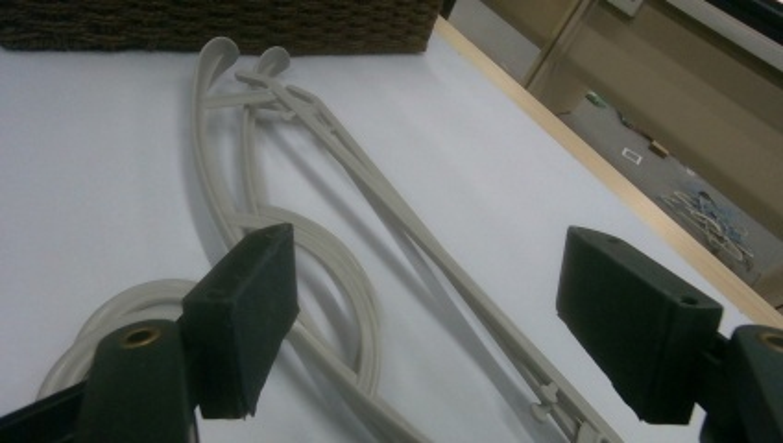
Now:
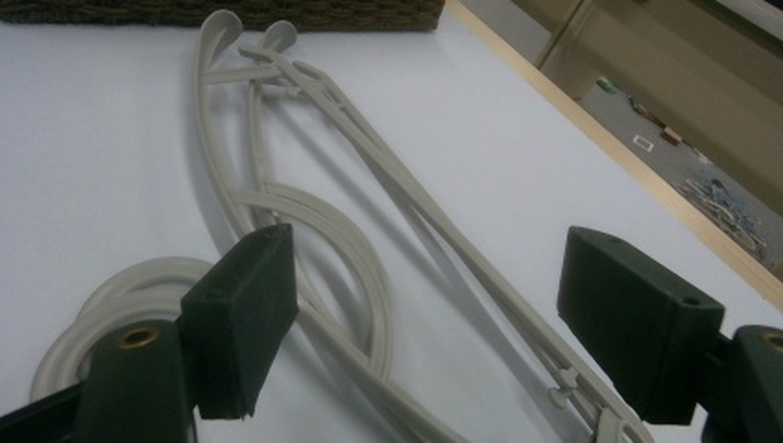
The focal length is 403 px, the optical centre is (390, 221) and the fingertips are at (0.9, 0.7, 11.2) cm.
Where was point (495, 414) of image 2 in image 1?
[479, 429]
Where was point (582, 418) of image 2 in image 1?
[562, 431]
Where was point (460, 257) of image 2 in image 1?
[446, 276]
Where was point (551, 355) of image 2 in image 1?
[532, 371]
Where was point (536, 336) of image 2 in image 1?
[518, 353]
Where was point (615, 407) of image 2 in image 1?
[593, 420]
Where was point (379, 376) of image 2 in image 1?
[366, 393]
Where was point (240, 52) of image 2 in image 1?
[237, 78]
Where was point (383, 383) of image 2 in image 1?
[370, 399]
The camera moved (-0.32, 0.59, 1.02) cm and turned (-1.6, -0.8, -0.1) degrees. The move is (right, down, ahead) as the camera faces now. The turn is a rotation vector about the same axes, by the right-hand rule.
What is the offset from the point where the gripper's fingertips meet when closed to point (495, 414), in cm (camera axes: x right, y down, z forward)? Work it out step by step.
In image 1: (479, 429)
Lens distortion: small
With the camera's turn undone = (479, 429) rotated by (1.6, 0.8, 0.1) degrees = (483, 416)
Shift in x = 483 - 495 = -12 px
Pixels from centre = 483 - 390 = 93 px
Depth = (focal length × move right - pixels from centre × move ahead) / shift = (403 × (-0.32) - 93 × 1.02) / (-12) = (-128.96 - 94.86) / (-12) = -223.82 / (-12) = 18.7 cm
Right of the camera = (x - centre x) × depth / focal length = (495 - 390) × 18.7 / 403 = 4.9 cm
Down from the camera = (y - centre y) × depth / focal length = (414 - 221) × 18.7 / 403 = 9.0 cm
Offset = (right, down, depth) - fingertips = (4.9, 9.0, 18.7) - (0.9, 0.7, 11.2) = (4.0, 8.3, 7.5) cm
If I closed now, would that point be between the fingertips? no
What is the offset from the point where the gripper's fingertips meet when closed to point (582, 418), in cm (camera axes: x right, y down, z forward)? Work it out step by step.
In image 1: (562, 431)
Lens distortion: small
With the camera's turn undone = (562, 431) rotated by (1.6, 0.8, 0.1) degrees = (566, 418)
Shift in x = 566 - 582 = -16 px
Pixels from centre = 566 - 390 = 176 px
Depth = (focal length × move right - pixels from centre × move ahead) / shift = (403 × (-0.32) - 176 × 1.02) / (-16) = (-128.96 - 179.52) / (-16) = -308.48 / (-16) = 19.3 cm
Right of the camera = (x - centre x) × depth / focal length = (582 - 390) × 19.3 / 403 = 9.2 cm
Down from the camera = (y - centre y) × depth / focal length = (418 - 221) × 19.3 / 403 = 9.4 cm
Offset = (right, down, depth) - fingertips = (9.2, 9.4, 19.3) - (0.9, 0.7, 11.2) = (8.3, 8.7, 8.1) cm
If I closed now, would that point be between the fingertips? no
